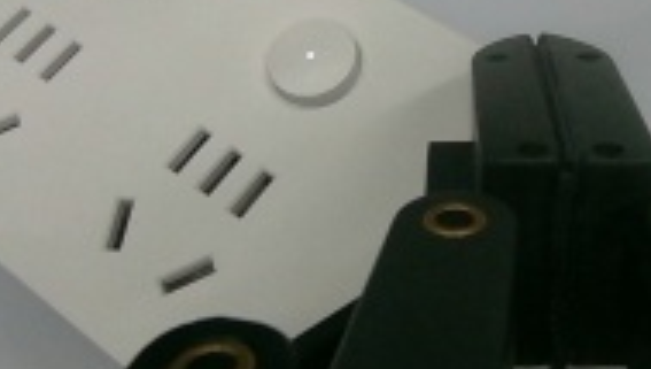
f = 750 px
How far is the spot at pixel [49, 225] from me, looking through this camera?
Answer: It's about 4.6 inches away.
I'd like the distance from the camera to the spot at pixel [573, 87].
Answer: Approximately 3.6 inches.
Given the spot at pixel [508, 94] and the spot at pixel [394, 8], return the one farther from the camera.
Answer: The spot at pixel [394, 8] is farther.
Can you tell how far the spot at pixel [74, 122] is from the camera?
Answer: It's 4.9 inches away.
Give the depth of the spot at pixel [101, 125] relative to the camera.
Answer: 4.8 inches from the camera.
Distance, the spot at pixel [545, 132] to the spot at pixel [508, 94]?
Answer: Best guess: 0.4 inches.
